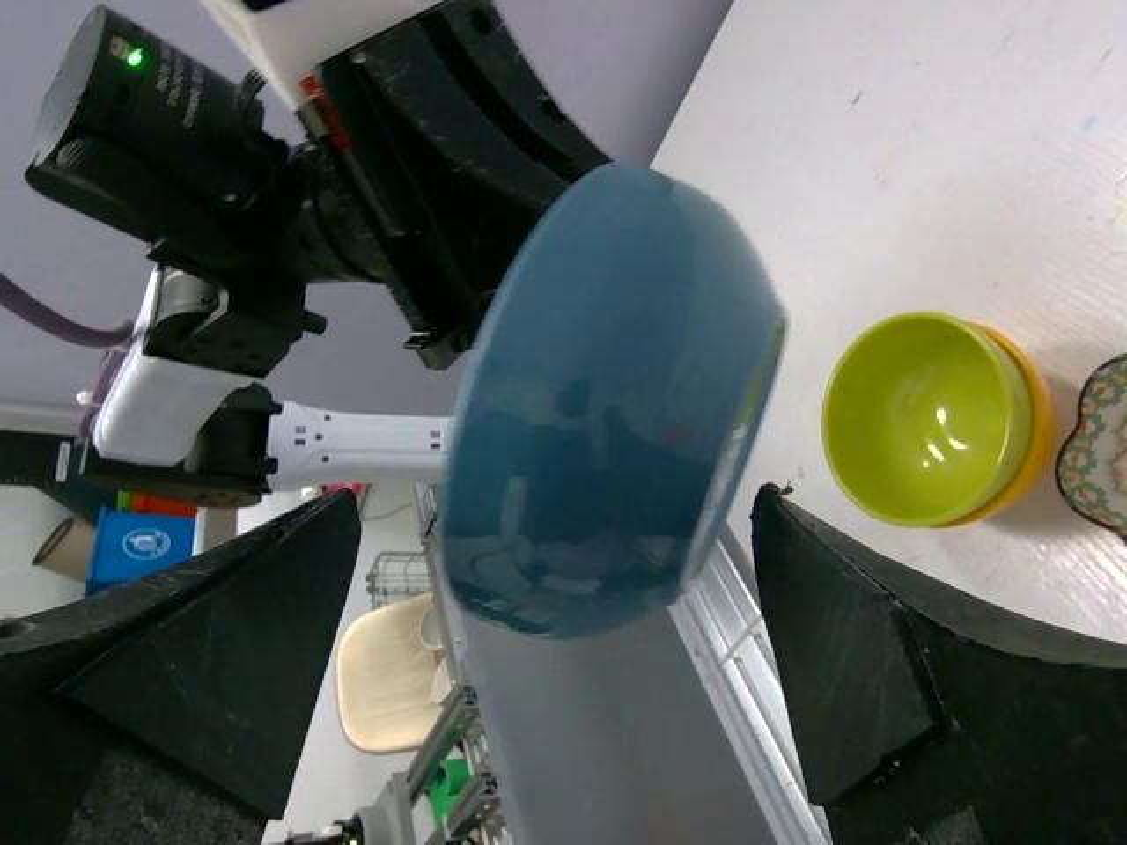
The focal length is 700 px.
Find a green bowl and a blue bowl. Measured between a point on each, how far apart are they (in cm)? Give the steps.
Green bowl: pixel (928, 405), depth ≈ 39.1 cm
Blue bowl: pixel (617, 388), depth ≈ 11.9 cm
Difference in the image plane ≈ 19.3 cm
Depth difference = 39.1 - 11.9 = 27.2 cm
Distance = √(difference in the image plane² + depth difference²) = √(19.3² + 27.2²) = 33.4 cm
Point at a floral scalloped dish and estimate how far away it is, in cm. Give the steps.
Position in the image: (1094, 453)
Edge pixels: (1091, 374), (1091, 521)
Span in the image = 521 - 374 = 147 px
Physical span ≈ 6.9 cm
Depth = focal length · physical span / span in the image = 700 · 6.9 / 147 = 32.9 cm
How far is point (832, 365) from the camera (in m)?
0.50
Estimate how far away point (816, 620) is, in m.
0.11
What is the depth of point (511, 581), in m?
0.13
